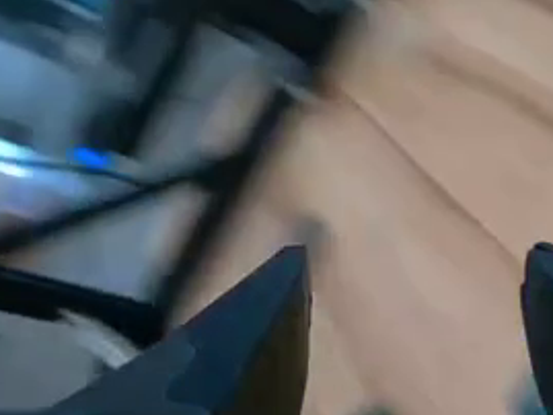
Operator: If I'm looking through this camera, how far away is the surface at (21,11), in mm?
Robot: Looks like 4279 mm.
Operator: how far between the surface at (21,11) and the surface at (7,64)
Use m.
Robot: I'd say 0.396 m.
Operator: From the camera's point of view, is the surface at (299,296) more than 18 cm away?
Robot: no
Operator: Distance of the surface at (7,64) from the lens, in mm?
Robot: 4494 mm from the camera.
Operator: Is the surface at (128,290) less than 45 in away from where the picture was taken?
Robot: yes
